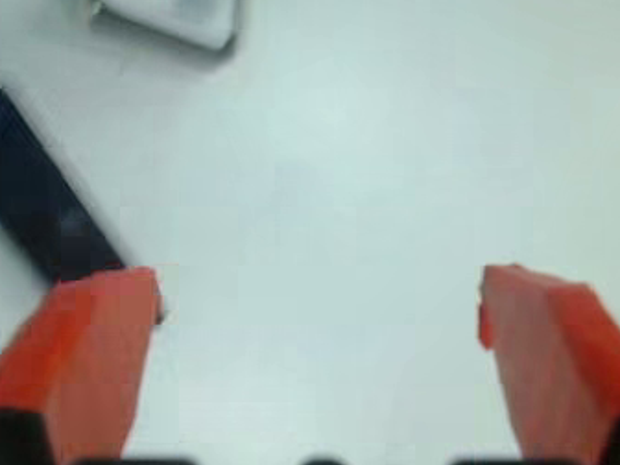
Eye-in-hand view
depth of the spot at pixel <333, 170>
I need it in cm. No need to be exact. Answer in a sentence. The range from the camera to the spot at pixel <333, 170> is 24 centimeters.
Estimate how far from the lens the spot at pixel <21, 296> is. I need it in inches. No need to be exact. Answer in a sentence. The z-distance from the camera to the spot at pixel <21, 296> is 7 inches.
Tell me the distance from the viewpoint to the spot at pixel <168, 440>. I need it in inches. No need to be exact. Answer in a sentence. The spot at pixel <168, 440> lies at roughly 8 inches from the camera.
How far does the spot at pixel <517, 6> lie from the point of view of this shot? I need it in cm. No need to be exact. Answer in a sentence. In camera coordinates, the spot at pixel <517, 6> has a depth of 29 centimeters.
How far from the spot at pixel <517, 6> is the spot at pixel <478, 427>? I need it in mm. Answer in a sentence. The distance from the spot at pixel <478, 427> to the spot at pixel <517, 6> is 222 millimeters.
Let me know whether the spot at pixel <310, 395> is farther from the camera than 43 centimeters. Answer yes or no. no
